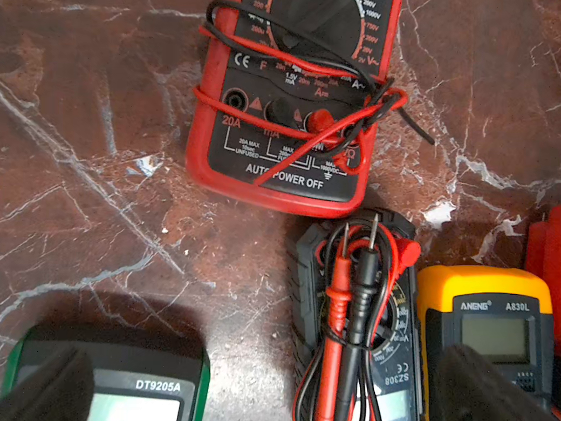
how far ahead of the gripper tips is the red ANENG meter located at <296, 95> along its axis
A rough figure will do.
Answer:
roughly 10 cm
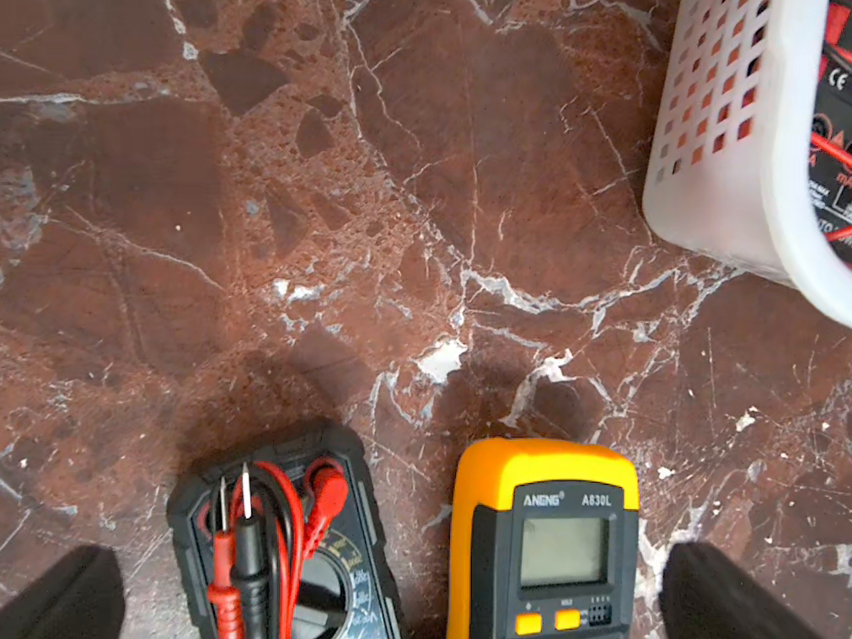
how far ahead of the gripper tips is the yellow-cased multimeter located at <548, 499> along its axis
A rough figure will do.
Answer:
roughly 8 cm
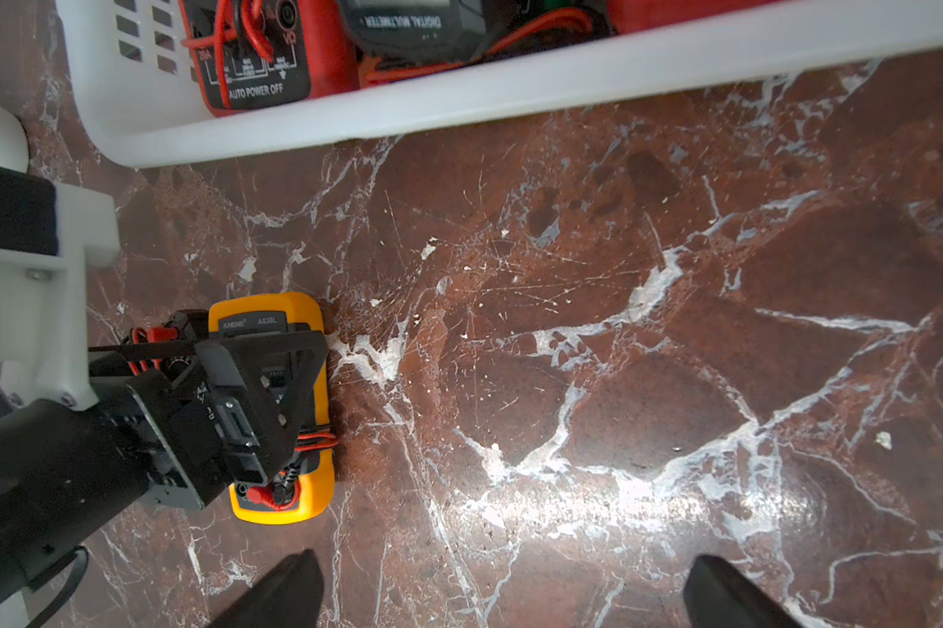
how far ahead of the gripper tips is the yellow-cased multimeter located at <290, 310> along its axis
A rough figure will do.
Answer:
roughly 17 cm
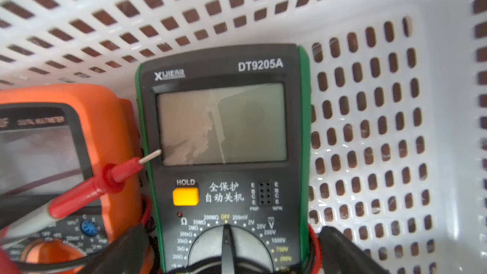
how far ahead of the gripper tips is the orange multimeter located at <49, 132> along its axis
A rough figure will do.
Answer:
roughly 1 cm
